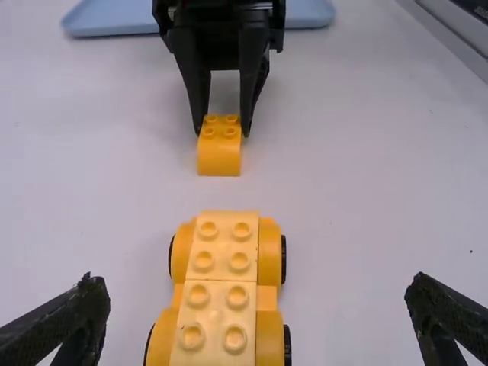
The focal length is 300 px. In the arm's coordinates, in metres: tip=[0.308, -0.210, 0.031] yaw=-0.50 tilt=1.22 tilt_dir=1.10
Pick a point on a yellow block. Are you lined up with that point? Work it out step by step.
Yellow block: at (221, 133)
Spot straight below the gripper: (258, 327)
Offset right in the picture ≈ -0.025 m
Offset up in the picture ≈ 0.142 m
Picture right, in the arm's axes = (cos(yaw), sin(yaw)) = (cos(-0.50), sin(-0.50)) = (0.878, -0.479)
Picture up, in the arm's axes = (-sin(yaw), cos(yaw)) = (0.479, 0.878)
Move = offset right × picture right + offset up × picture up = -0.025 × (0.878, -0.479) + 0.142 × (0.479, 0.878) = (0.046, 0.137) m
New position = tip + move = (0.308, -0.210) + (0.046, 0.137) = (0.354, -0.073) m
Length of the move = √(0.046² + 0.137²) = 0.145 m
Lined up (within 0.02 m)? 0.145 ≥ 0.02, so no
